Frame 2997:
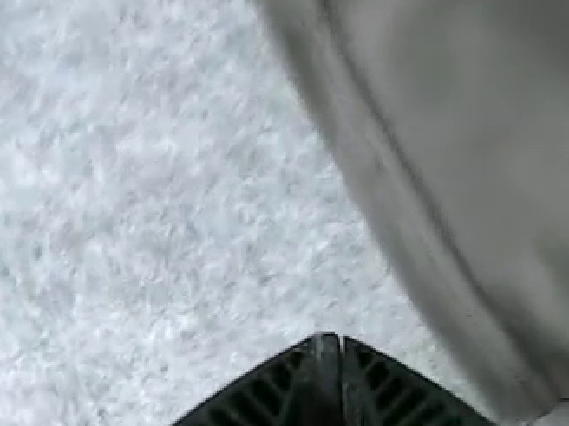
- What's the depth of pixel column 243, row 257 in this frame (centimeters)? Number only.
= 23.9
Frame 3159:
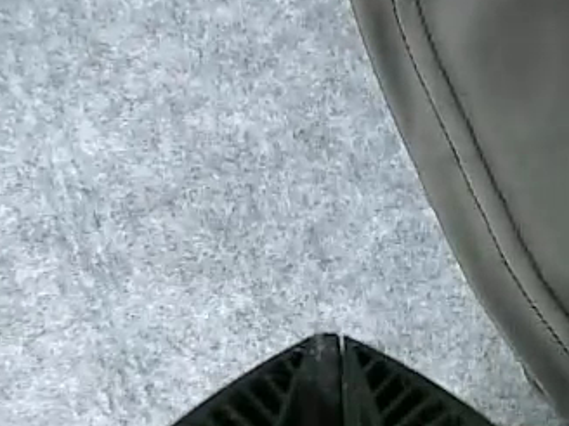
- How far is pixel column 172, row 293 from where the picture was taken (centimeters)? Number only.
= 24.6
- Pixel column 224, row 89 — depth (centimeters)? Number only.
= 23.0
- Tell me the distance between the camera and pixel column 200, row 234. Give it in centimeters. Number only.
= 24.0
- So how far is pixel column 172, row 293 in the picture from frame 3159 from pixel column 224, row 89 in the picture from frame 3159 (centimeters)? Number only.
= 6.5
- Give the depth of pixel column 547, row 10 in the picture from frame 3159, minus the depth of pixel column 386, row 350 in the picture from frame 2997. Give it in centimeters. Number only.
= -3.2
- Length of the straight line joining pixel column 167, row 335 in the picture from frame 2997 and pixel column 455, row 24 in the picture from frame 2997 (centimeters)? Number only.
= 12.7
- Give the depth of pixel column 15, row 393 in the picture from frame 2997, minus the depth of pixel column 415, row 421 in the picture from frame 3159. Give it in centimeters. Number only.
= 15.6
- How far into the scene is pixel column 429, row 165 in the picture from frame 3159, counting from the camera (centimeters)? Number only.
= 22.2
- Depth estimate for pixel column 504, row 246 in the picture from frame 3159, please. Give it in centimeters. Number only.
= 22.3
